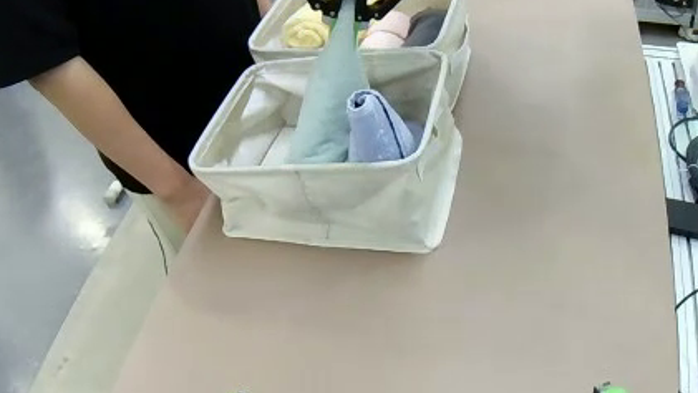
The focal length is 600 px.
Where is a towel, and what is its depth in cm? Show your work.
Pixel: (320, 136)
Edges: (310, 76), (358, 89)
Apparent span = √((358 - 310)² + (89 - 76)²) = 50 px
True span ≈ 5.6 cm
Distance = focal length · true span / apparent span = 600 · 5.6 / 50 = 67.2 cm
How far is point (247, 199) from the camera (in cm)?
68.1
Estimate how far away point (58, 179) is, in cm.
232.4
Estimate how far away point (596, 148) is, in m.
0.769
